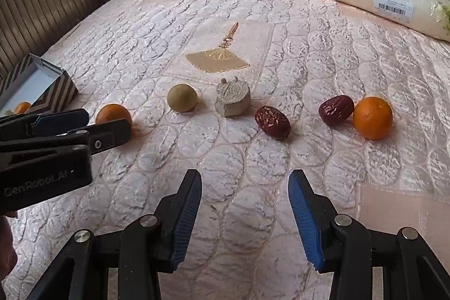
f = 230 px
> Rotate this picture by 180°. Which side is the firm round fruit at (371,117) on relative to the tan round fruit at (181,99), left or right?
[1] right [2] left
[2]
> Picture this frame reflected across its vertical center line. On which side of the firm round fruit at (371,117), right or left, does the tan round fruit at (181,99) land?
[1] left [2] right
[2]
